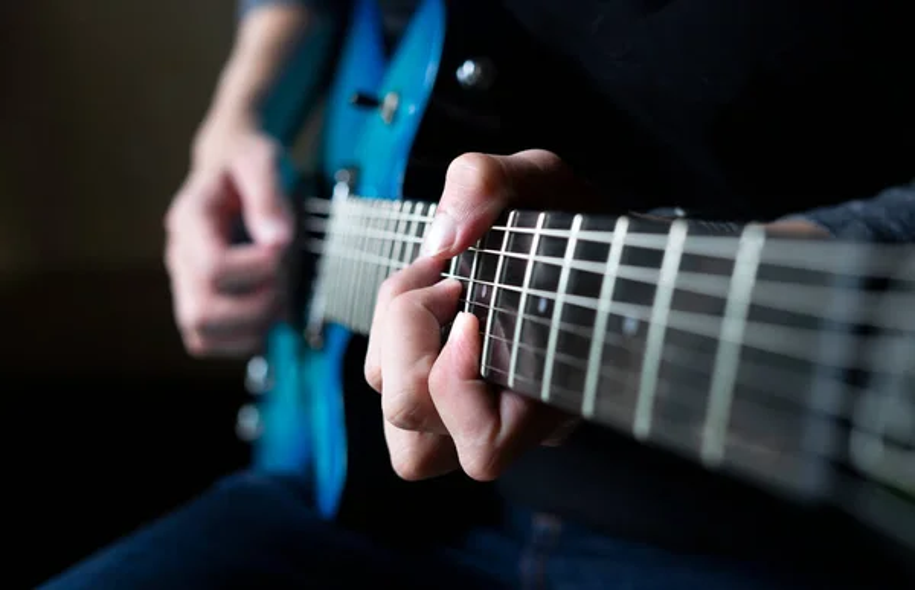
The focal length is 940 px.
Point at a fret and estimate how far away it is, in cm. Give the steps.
Position in the image: (731, 342)
Opposite edges: (706, 464), (752, 226)
Span in pixels = √((752 - 706)² + (464 - 226)²) = 242 px
Actual span ≈ 4.5 cm
Depth = focal length · actual span / span in pixels = 940 · 4.5 / 242 = 17.5 cm
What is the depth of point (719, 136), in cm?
25.6
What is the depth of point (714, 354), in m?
0.178
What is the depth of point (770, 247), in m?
0.170
